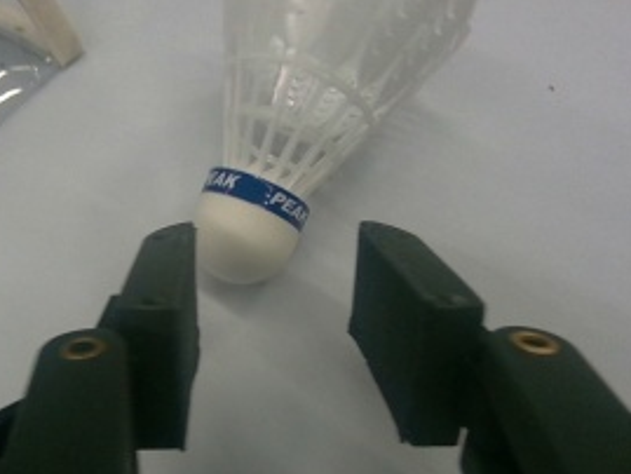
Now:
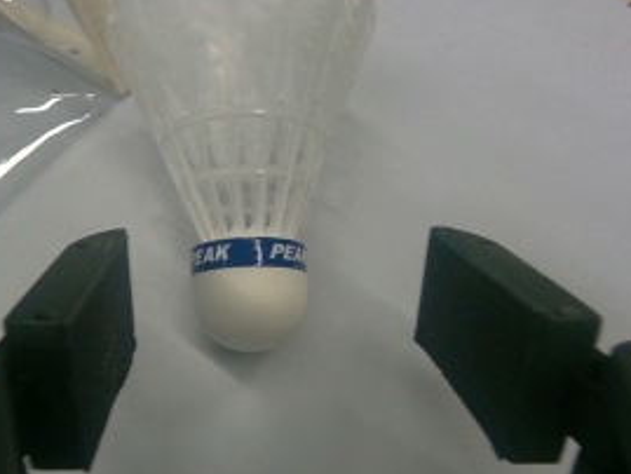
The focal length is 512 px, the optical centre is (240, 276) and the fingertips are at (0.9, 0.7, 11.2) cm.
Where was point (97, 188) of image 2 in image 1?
[37, 147]
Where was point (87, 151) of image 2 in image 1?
[32, 116]
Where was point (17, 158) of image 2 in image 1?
out of view
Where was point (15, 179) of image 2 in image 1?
out of view
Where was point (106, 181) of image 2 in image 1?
[46, 141]
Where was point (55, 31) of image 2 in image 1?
[1, 12]
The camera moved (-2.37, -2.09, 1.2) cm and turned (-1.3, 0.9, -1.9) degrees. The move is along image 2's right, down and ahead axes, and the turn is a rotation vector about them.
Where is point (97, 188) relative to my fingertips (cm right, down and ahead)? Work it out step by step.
Match in image 1: (37, 147)
Lens distortion: small
With the camera's turn undone = (37, 147) rotated by (1.3, -0.9, 1.9) degrees = (31, 127)
Shift in x = 31 - 97 = -66 px
Pixels from centre = 31 - 240 = -209 px
Depth = (focal length * move right - pixels from centre * move ahead) / shift = (512 * (-2.37) - (-209) * 1.2) / (-66) = (-1213.44 - (-250.8)) / (-66) = -962.64 / (-66) = 14.6 cm
Right of the camera = (x - centre x) * depth / focal length = (97 - 240) * 14.6 / 512 = -4.1 cm
Down from the camera = (y - centre y) * depth / focal length = (188 - 276) * 14.6 / 512 = -2.5 cm
From the fingertips = (right, down, depth) - fingertips = (-4.1, -2.5, 14.6) - (0.9, 0.7, 11.2) = (-5.0, -3.2, 3.4) cm
Between the fingers? no
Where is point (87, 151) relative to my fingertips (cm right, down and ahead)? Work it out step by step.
Match in image 1: (32, 116)
Lens distortion: small
With the camera's turn undone = (32, 116) rotated by (1.3, -0.9, 1.9) degrees = (27, 95)
Shift in x = 27 - 87 = -60 px
Pixels from centre = 27 - 240 = -213 px
Depth = (focal length * move right - pixels from centre * move ahead) / shift = (512 * (-2.37) - (-213) * 1.2) / (-60) = (-1213.44 - (-255.6)) / (-60) = -957.84 / (-60) = 16.0 cm
Right of the camera = (x - centre x) * depth / focal length = (87 - 240) * 16.0 / 512 = -4.8 cm
Down from the camera = (y - centre y) * depth / focal length = (151 - 276) * 16.0 / 512 = -3.9 cm
From the fingertips = (right, down, depth) - fingertips = (-4.8, -3.9, 16.0) - (0.9, 0.7, 11.2) = (-5.7, -4.6, 4.8) cm
Between the fingers? no
